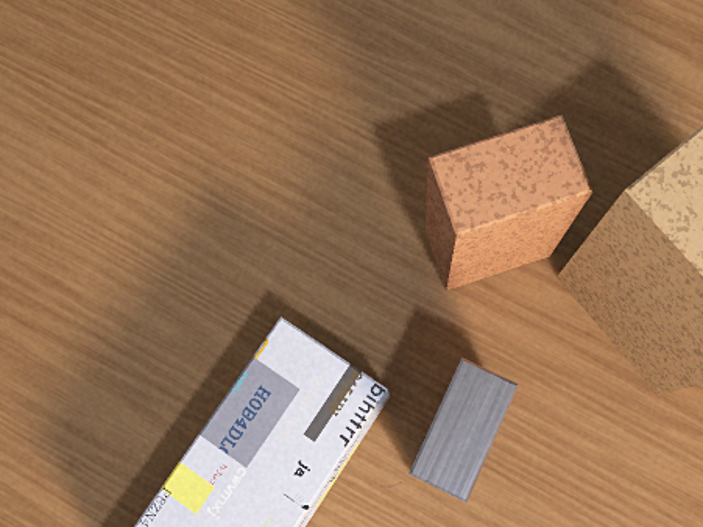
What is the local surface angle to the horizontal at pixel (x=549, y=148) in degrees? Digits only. 0
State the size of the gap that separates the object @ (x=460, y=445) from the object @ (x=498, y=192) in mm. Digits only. 30
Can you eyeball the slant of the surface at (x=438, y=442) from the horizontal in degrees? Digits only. 0
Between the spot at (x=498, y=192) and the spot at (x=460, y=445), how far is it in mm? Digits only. 70
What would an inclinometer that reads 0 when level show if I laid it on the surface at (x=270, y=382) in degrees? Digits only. 0
